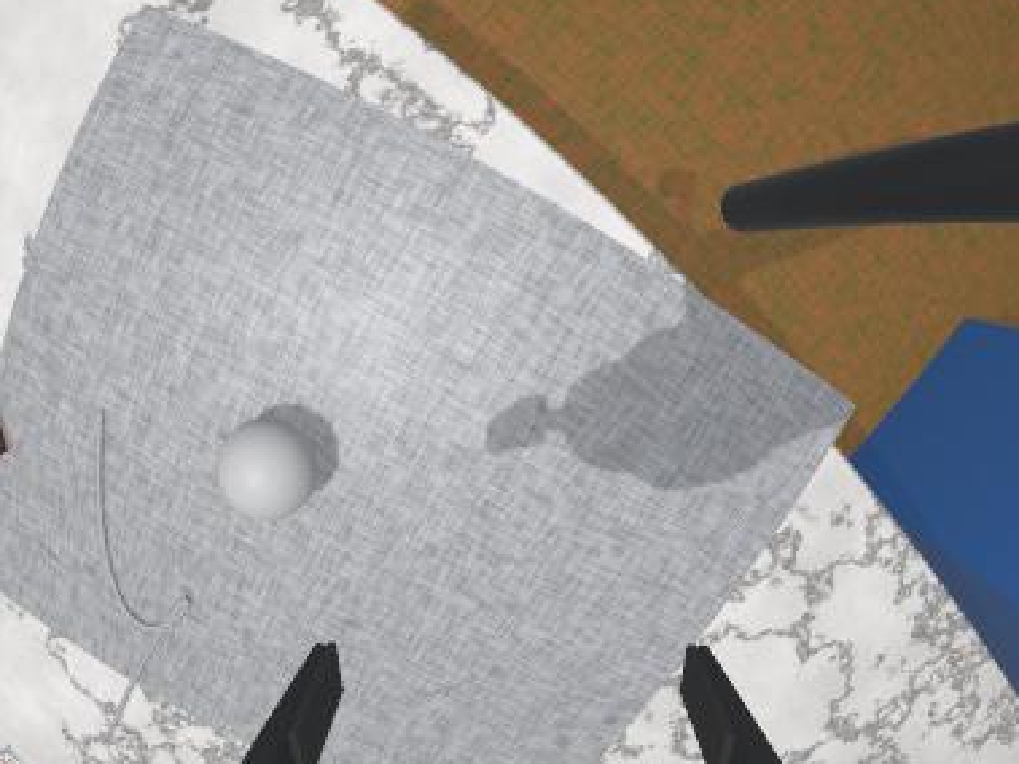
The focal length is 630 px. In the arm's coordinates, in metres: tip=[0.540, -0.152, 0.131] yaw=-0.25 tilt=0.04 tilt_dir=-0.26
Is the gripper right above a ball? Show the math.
Ball: at (267, 469)
Where the gripper would land: (498, 460)
Error right in the image ~ -0.090 m
Error up in the image ~ 0.009 m
Image right, in the arm's axes = (cos(yaw), sin(yaw)) = (cos(-0.25), sin(-0.25)) = (0.969, -0.247)
Image up, in the arm's axes = (-sin(yaw), cos(yaw)) = (0.247, 0.969)
Move = error right * image right + error up * image up = -0.090 * (0.969, -0.247) + 0.009 * (0.247, 0.969) = (-0.085, 0.031) m
Target = tip + move = (0.540, -0.152) + (-0.085, 0.031) = (0.455, -0.121) m
Distance to move = sqrt((-0.085)**2 + 0.031**2) = 0.090 m
Lined up (within 0.02 m)? 0.090 >= 0.02, so no
